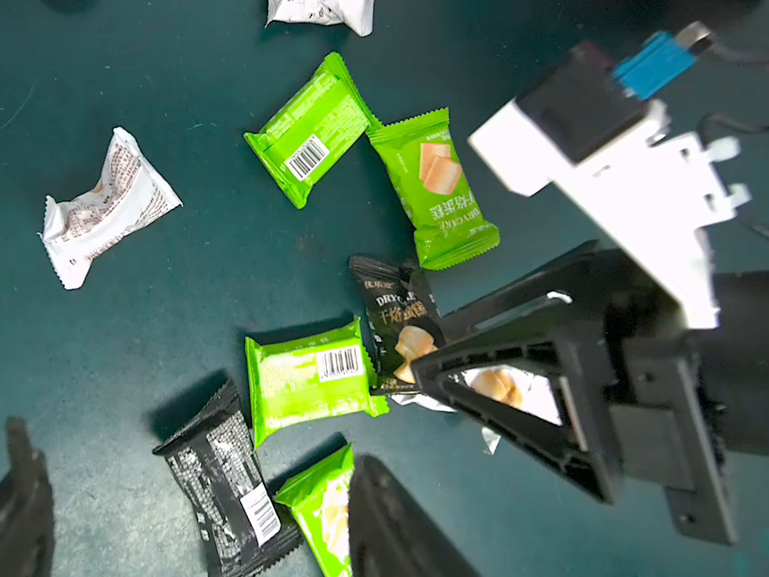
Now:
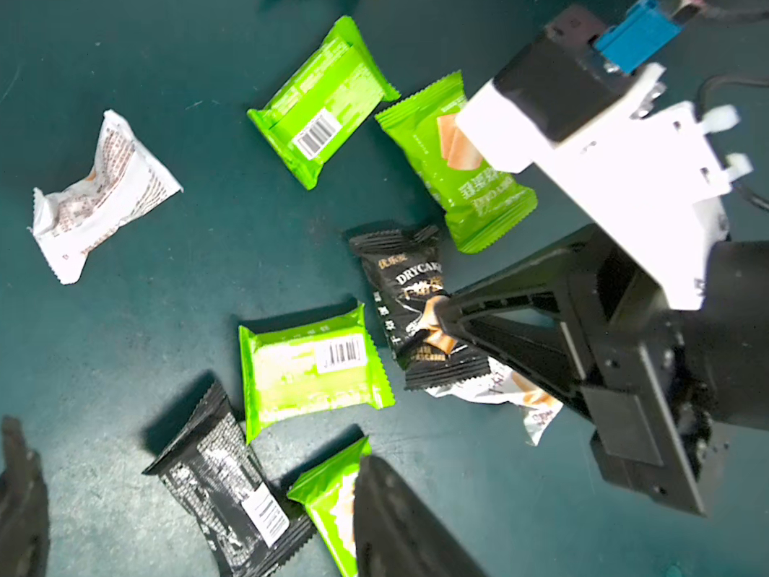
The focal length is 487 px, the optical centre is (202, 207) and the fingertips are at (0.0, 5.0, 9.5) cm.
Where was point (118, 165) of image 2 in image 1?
[126, 178]
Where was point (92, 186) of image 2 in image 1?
[98, 197]
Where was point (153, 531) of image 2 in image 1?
[144, 533]
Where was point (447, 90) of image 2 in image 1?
[431, 122]
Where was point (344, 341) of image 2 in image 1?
[343, 352]
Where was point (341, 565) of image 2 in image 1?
[326, 570]
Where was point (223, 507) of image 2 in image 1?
[222, 497]
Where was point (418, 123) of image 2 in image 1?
[400, 147]
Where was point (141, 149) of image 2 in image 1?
[146, 165]
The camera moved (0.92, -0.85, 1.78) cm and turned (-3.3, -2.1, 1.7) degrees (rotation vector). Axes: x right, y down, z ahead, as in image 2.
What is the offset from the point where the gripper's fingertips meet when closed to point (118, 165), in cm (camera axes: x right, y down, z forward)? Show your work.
In image 1: (126, 178)
Lens distortion: small
Without the rotation = (126, 178) rotated by (3.3, 2.1, -1.7) degrees = (143, 152)
Parallax in x = 143 - 118 = 25 px
Pixels from centre = 143 - 202 = -59 px
Depth = (focal length * move right - pixels from centre * move ahead) / parallax = (487 * 0.92 - (-59) * 1.78) / 25 = (448.04 - (-105.02)) / 25 = 553.06 / 25 = 22.1 cm
Right of the camera = (x - centre x) * depth / focal length = (118 - 202) * 22.1 / 487 = -3.8 cm
Down from the camera = (y - centre y) * depth / focal length = (165 - 207) * 22.1 / 487 = -1.9 cm
From the fingertips = (right, down, depth) - fingertips = (-3.8, -1.9, 22.1) - (0.0, 5.0, 9.5) = (-3.8, -6.9, 12.6) cm
Between the fingers? no
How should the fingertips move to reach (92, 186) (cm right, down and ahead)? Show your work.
In image 1: (98, 197)
Lens distortion: small
Without the rotation = (98, 197) rotated by (3.3, 2.1, -1.7) degrees = (116, 172)
Parallax in x = 116 - 92 = 24 px
Pixels from centre = 116 - 202 = -86 px
Depth = (focal length * move right - pixels from centre * move ahead) / parallax = (487 * 0.92 - (-86) * 1.78) / 24 = (448.04 - (-153.08)) / 24 = 601.12 / 24 = 25.0 cm
Right of the camera = (x - centre x) * depth / focal length = (92 - 202) * 25.0 / 487 = -5.6 cm
Down from the camera = (y - centre y) * depth / focal length = (186 - 207) * 25.0 / 487 = -1.1 cm
From the fingertips = (right, down, depth) - fingertips = (-5.6, -1.1, 25.0) - (0.0, 5.0, 9.5) = (-5.6, -6.1, 15.5) cm
Between the fingers? no
